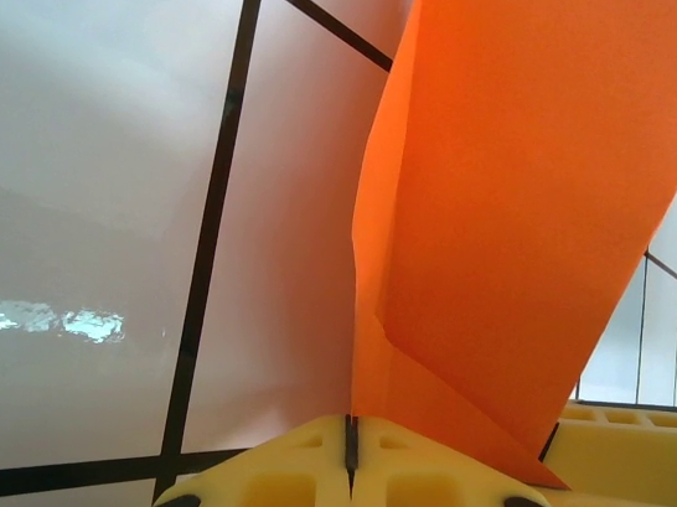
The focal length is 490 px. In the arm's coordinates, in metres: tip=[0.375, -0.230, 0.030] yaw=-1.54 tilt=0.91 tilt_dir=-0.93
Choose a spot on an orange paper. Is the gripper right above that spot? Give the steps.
Orange paper: pixel (554, 93)
Where the gripper would land: (283, 419)
Error right in the image ≈ 0.041 m
Error up in the image ≈ 0.072 m
Image right, in the arm's axes = (cos(yaw), sin(yaw)) = (cos(-1.54), sin(-1.54)) = (0.031, -1.000)
Image up, in the arm's axes = (-sin(yaw), cos(yaw)) = (1.000, 0.031)
Move = error right × image right + error up × image up = 0.041 × (0.031, -1.000) + 0.072 × (1.000, 0.031) = (0.073, -0.039) m
New position = tip + move = (0.375, -0.230) + (0.073, -0.039) = (0.448, -0.269) m
Length of the move = √(0.073² + (-0.039)²) = 0.083 m
Lined up (within 0.02 m)? 0.083 ≥ 0.02, so no
